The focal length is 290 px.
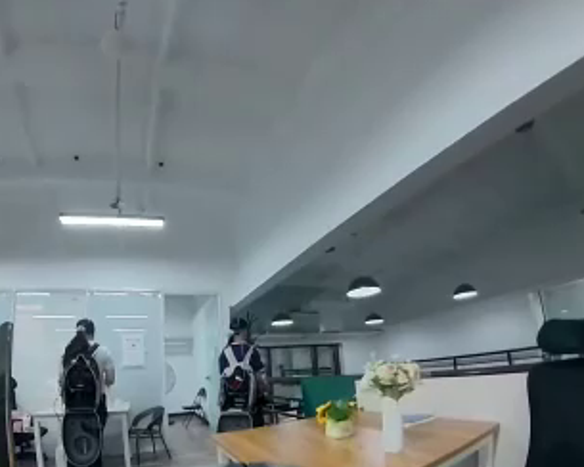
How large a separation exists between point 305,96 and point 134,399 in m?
4.285

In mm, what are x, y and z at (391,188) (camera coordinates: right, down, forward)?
(641, -304, 1930)

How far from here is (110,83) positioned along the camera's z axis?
257.0cm

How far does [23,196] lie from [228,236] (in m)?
3.242

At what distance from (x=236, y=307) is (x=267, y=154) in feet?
7.612

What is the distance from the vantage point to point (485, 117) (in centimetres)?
139.7

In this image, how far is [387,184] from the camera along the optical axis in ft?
6.417

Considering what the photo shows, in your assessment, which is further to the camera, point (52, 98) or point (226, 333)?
point (226, 333)

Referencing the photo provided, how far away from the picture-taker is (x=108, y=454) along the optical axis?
8.379 ft

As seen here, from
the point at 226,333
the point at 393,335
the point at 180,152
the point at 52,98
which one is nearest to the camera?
the point at 52,98

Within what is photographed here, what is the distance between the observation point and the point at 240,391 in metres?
2.095

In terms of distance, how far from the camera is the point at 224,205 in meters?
4.493

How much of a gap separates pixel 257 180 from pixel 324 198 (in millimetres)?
1655

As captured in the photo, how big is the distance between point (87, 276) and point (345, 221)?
3.684 metres

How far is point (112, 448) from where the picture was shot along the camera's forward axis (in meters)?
2.614

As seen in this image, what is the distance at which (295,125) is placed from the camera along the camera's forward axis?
3.227 meters

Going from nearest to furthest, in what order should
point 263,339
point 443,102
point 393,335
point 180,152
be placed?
point 443,102 < point 180,152 < point 263,339 < point 393,335

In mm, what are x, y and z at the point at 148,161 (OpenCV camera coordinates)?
(-1783, -997, 3534)

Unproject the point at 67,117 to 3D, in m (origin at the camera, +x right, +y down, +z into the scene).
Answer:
(-2.362, -1.451, 2.714)

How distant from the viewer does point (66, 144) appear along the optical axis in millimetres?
2985

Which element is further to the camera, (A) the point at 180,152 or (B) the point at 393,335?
(B) the point at 393,335

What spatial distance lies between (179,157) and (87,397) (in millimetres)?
2988
